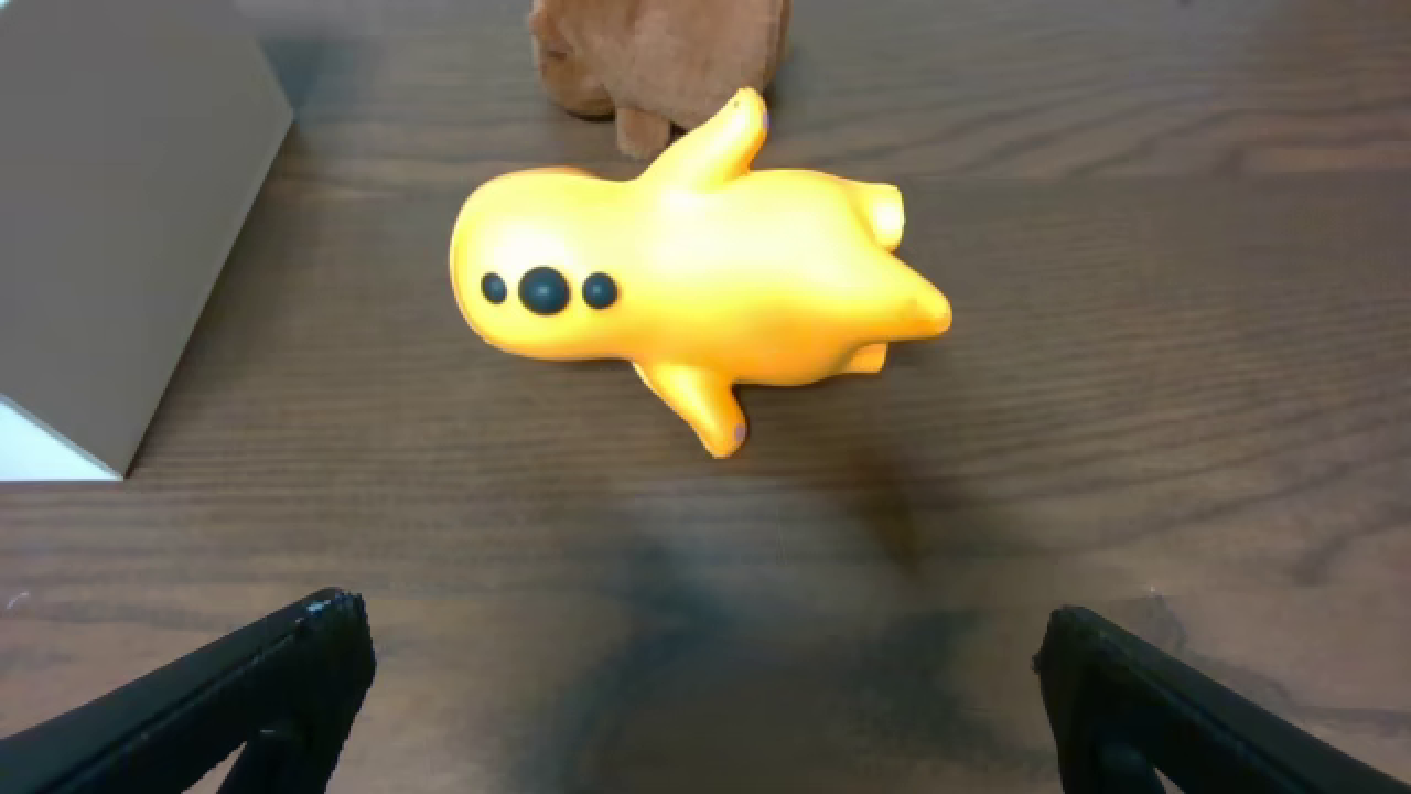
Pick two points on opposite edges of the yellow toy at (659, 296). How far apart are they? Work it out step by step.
Actual size ≈ 11.7 cm
Edge pixels: (528, 354), (897, 191)
Apparent size = sqrt((897 - 528)^2 + (354 - 191)^2) = 403 px
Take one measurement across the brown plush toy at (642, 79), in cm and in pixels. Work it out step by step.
Actual size ≈ 9.3 cm
Edge pixels: (541, 79), (768, 79)
Apparent size = 768 - 541 = 227 px
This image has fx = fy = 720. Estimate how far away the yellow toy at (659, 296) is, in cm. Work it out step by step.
Depth = focal length * actual size / apparent size = 720 * 11.7 / 403 = 20.9 cm
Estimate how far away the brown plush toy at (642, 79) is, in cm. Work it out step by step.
Depth = focal length * actual size / apparent size = 720 * 9.3 / 227 = 29.5 cm
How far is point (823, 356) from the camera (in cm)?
20.4
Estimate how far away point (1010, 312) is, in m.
0.263
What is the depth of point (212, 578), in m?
0.202
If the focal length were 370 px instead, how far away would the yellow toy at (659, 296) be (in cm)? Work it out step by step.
Depth = focal length * actual size / apparent size = 370 * 11.7 / 403 = 10.7 cm
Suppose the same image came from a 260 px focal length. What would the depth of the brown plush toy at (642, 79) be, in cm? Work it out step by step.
Depth = focal length * actual size / apparent size = 260 * 9.3 / 227 = 10.7 cm
